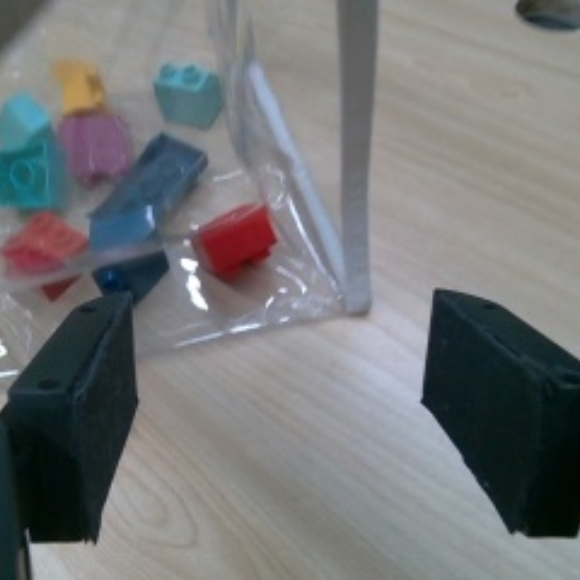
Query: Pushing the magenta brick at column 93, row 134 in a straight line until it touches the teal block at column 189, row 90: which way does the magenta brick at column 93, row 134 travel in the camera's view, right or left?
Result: right
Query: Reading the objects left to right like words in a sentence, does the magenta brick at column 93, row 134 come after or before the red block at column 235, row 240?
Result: before
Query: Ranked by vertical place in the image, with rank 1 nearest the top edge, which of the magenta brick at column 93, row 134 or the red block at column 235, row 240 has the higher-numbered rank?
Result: the red block
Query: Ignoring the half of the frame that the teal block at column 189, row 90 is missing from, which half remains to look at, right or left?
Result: left
